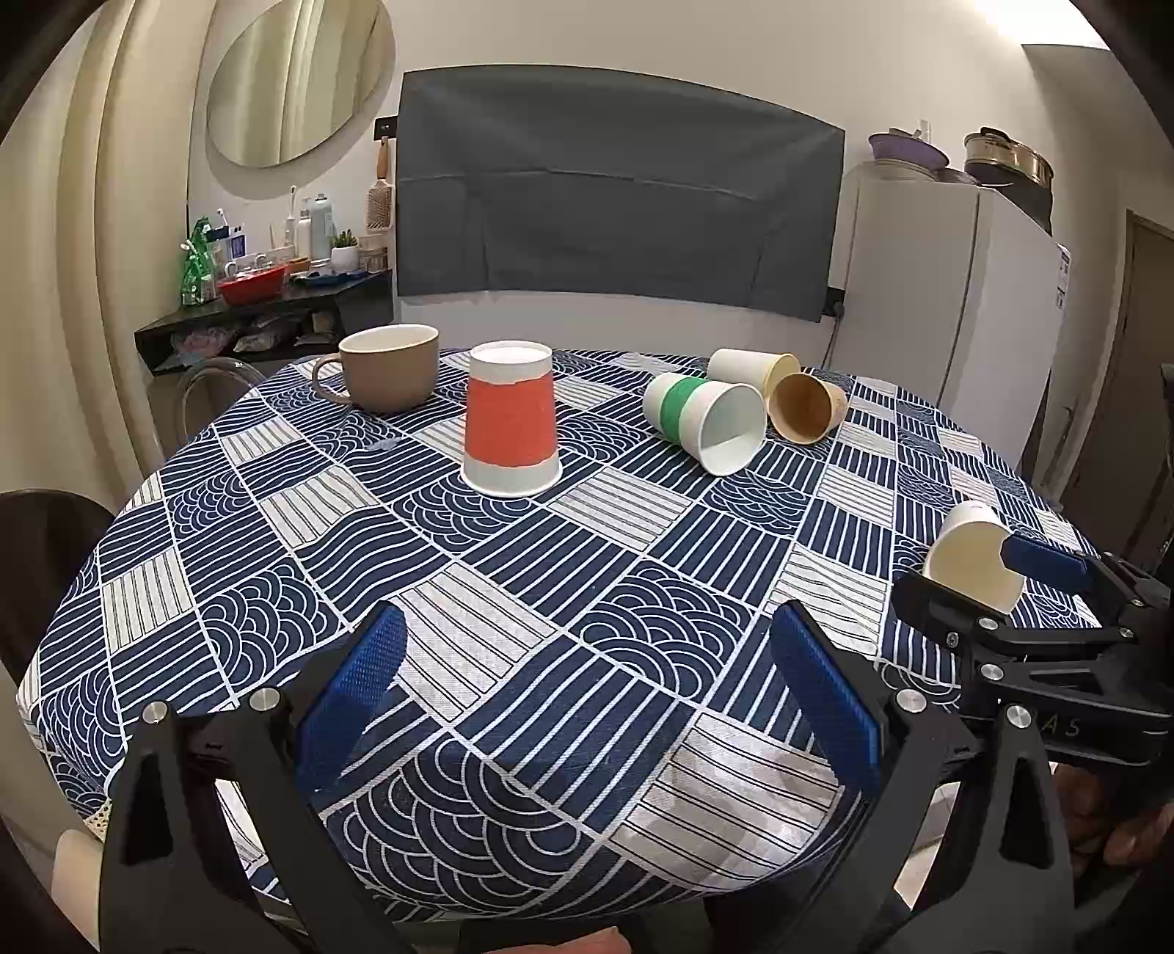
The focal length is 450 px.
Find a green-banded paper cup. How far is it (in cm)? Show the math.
Location: (723, 435)
Opposite edges: (645, 416), (764, 435)
Apparent span = sqrt((764 - 645)^2 + (435 - 416)^2) = 121 px
Real span: about 10.3 cm
Distance from the camera = focal length * real span / apparent span = 450 * 10.3 / 121 = 38.3 cm
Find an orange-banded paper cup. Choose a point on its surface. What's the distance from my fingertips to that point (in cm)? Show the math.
Where the fingertips would meet: at (584, 596), depth: about 13.1 cm
Orange-banded paper cup: at (511, 442), depth: about 28.7 cm
Forward = object depth - fingertip depth = 28.7 - 13.1 = 15.6 cm
Right of the fingertips: about -4.6 cm
Down from the fingertips: about -5.8 cm
Distance = sqrt(forward^2 + right^2 + down^2) = sqrt(15.6^2 + (-4.6)^2 + (-5.8)^2) = 17.3 cm
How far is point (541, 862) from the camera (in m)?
0.113
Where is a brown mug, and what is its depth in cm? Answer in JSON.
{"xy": [389, 365], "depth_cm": 36.3}
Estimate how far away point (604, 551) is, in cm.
26.2
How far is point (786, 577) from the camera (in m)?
0.250
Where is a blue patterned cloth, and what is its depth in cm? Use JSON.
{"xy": [588, 733], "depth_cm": 16.1}
